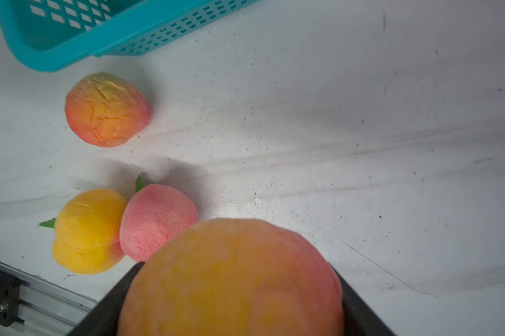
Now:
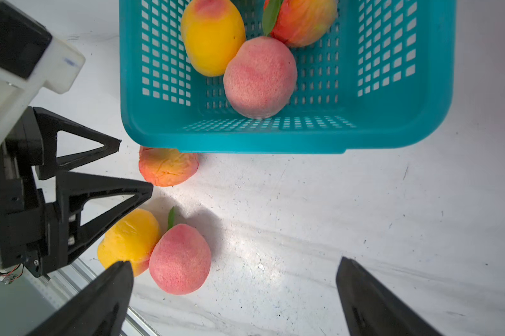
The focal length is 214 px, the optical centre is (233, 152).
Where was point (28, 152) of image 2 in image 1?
moved
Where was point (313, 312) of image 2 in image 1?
[331, 227]
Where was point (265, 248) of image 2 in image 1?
[256, 177]
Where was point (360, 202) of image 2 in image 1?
[345, 79]
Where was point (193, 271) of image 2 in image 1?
[175, 227]
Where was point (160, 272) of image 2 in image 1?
[133, 242]
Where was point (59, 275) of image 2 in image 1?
[35, 313]
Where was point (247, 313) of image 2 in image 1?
hidden
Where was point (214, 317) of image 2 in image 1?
hidden
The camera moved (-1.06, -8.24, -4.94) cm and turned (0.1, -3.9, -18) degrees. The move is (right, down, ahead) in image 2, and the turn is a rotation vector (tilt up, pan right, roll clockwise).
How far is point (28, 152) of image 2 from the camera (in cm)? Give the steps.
Match in image 1: it moved, so can't triangulate
Estimated depth ≈ 16.0 cm
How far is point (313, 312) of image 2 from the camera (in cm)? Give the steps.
Match in image 1: (331, 227)
Lens distortion: small, but non-square pixels can throw off triangulation
Estimated depth ≈ 26.5 cm
